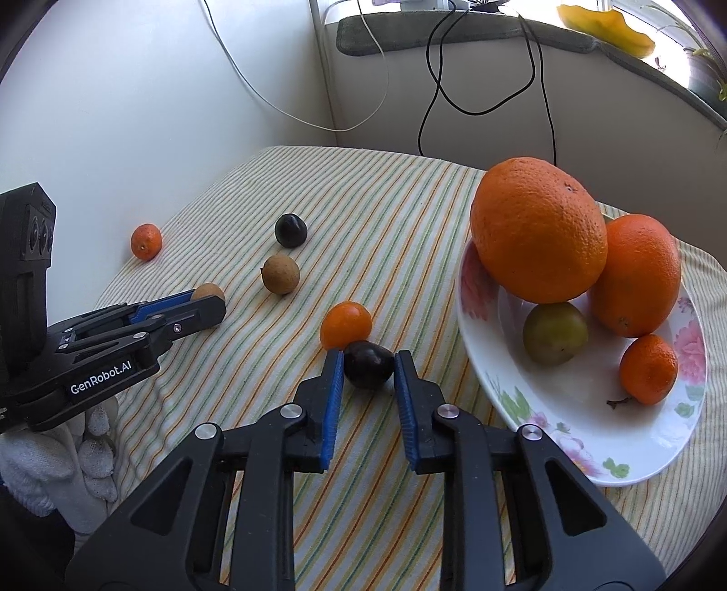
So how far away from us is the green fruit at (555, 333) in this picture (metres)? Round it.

0.10 m.

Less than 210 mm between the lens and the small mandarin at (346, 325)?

Yep.

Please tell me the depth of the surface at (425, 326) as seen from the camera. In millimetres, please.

144 mm.

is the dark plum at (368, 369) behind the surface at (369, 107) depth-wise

Nope.

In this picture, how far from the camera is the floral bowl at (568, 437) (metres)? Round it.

0.07 m.

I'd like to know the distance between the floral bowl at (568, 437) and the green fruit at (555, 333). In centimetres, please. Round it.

5 cm.

